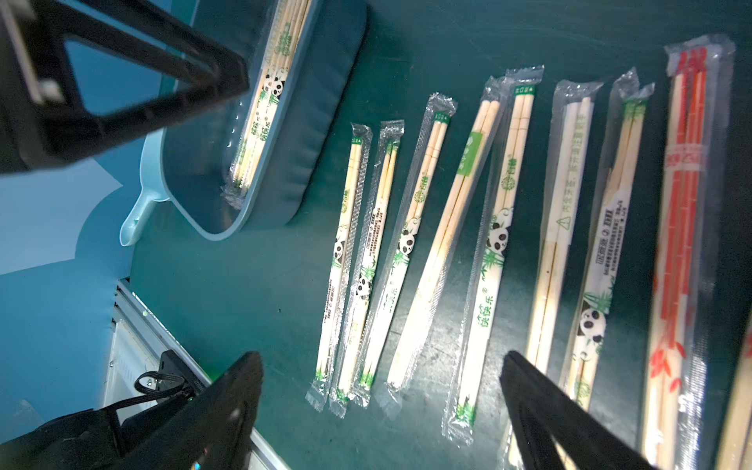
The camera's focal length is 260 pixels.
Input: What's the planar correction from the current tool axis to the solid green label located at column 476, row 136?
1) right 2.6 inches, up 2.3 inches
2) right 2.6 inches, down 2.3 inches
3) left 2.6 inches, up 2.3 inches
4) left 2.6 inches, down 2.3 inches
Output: 1
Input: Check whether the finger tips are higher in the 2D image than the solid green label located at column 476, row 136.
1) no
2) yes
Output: 1
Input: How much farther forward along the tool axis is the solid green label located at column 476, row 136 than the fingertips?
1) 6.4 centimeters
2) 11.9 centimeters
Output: 2
